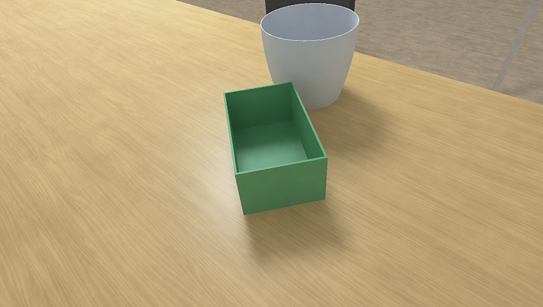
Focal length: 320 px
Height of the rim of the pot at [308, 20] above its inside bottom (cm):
11
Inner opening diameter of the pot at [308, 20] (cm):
13
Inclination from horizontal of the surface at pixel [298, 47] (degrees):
89
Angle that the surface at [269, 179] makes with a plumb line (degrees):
0
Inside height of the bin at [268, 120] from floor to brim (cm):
6
